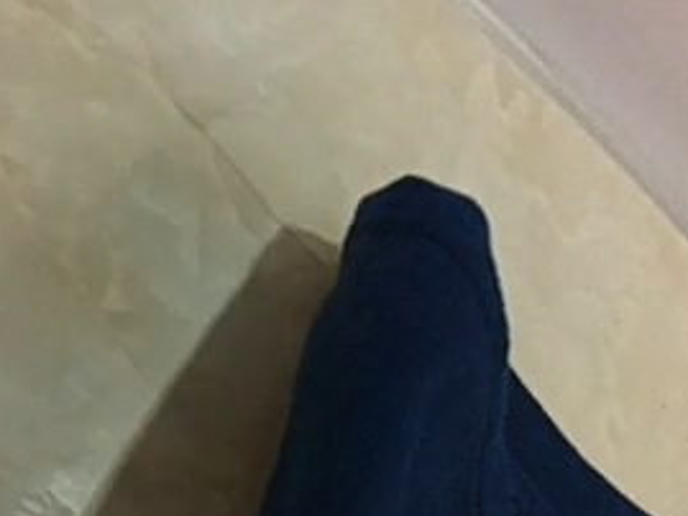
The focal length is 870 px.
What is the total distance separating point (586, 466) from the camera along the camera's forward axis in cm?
18.8

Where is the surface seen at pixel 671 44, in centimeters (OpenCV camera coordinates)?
(9.4, -6.2, 23.4)

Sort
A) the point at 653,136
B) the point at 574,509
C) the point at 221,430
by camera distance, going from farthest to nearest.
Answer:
the point at 653,136 > the point at 574,509 > the point at 221,430

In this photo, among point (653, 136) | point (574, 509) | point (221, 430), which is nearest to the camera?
point (221, 430)

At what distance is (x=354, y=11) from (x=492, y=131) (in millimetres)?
46

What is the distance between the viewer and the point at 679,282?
0.242 meters

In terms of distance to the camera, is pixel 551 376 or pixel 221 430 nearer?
pixel 221 430

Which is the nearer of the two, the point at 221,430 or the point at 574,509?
the point at 221,430

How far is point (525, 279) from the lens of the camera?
0.671 feet

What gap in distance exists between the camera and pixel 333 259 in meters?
0.176

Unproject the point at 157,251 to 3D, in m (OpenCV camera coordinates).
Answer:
(-0.034, -0.001, 0.156)

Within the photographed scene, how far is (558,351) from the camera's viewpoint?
7.99 inches

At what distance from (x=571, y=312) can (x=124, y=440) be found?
11.8 cm

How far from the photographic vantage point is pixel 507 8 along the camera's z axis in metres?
0.244

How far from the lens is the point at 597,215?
0.229 m

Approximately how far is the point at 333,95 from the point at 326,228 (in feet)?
0.109

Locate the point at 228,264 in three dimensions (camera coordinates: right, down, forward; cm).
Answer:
(-2.2, 0.1, 16.3)

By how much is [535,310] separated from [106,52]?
113 mm

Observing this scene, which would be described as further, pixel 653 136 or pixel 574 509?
pixel 653 136

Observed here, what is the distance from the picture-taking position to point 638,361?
8.62 inches

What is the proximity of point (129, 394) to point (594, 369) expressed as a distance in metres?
0.118

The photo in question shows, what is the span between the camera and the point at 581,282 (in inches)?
8.51

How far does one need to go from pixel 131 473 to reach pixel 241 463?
0.021 meters
